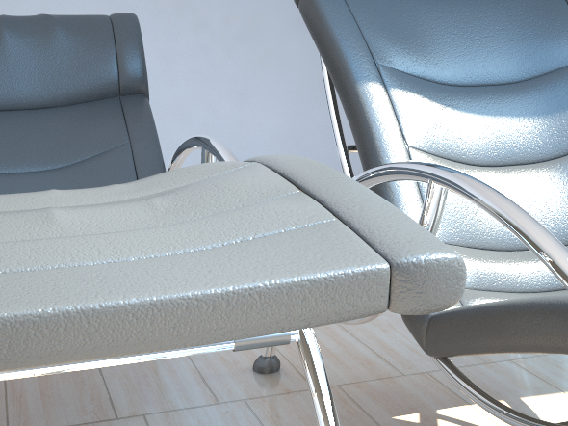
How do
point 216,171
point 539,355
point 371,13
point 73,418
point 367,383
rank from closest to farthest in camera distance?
point 216,171, point 371,13, point 73,418, point 367,383, point 539,355

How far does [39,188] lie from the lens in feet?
6.54

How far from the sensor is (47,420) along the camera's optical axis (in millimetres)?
1994

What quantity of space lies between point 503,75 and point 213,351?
39.1 inches

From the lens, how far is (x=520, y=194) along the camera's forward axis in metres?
1.75

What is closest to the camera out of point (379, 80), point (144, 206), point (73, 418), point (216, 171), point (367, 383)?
point (144, 206)

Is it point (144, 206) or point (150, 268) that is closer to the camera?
point (150, 268)

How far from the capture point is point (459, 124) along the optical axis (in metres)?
1.78

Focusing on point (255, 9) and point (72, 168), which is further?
point (255, 9)

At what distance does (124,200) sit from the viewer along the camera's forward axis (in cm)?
99

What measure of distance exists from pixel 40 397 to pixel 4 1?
2.37m

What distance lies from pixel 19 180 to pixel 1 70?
0.39 metres

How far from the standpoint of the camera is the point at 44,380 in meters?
2.24

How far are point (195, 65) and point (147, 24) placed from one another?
0.30 metres

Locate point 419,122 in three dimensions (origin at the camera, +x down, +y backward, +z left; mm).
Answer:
(-180, -1725, -270)

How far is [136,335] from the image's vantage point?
624 mm

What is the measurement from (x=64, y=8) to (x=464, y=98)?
8.78 feet

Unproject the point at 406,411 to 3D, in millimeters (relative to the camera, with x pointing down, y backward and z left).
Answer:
(468, -2020, -290)

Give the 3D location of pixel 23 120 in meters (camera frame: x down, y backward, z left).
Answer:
(-0.24, -2.19, 0.67)

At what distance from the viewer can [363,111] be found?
1.69 meters

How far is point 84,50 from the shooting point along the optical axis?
2299 millimetres

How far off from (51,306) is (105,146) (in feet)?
5.11

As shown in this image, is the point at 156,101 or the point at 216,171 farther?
the point at 156,101
